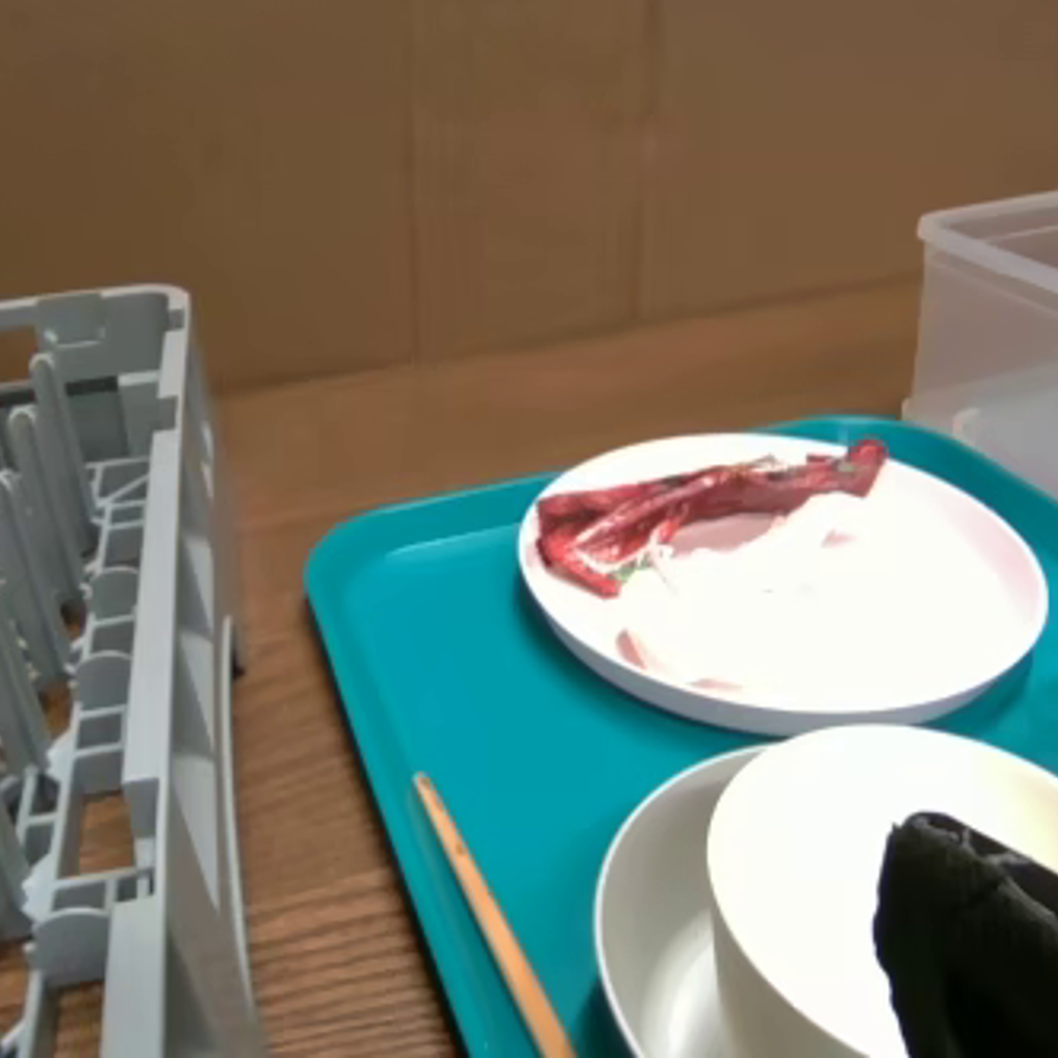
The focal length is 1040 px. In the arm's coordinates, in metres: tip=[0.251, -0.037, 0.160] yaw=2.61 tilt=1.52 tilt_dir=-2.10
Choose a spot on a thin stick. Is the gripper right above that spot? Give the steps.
Thin stick: pixel (524, 983)
Where the gripper would land: below the picture
Offset right in the picture ≈ 0.025 m
Offset up in the picture ≈ 0.102 m
Picture right, in the arm's axes = (cos(yaw), sin(yaw)) = (cos(2.61), sin(2.61)) = (-0.862, 0.507)
Picture up, in the arm's axes = (-sin(yaw), cos(yaw)) = (-0.507, -0.862)
Move = offset right * picture right + offset up * picture up = 0.025 * (-0.862, 0.507) + 0.102 * (-0.507, -0.862) = (-0.073, -0.075) m
Goal = tip + move = (0.251, -0.037) + (-0.073, -0.075) = (0.178, -0.112) m
Length of the move = sqrt((-0.073)^2 + (-0.075)^2) = 0.105 m
Lined up (within 0.02 m)? 0.105 >= 0.02, so no
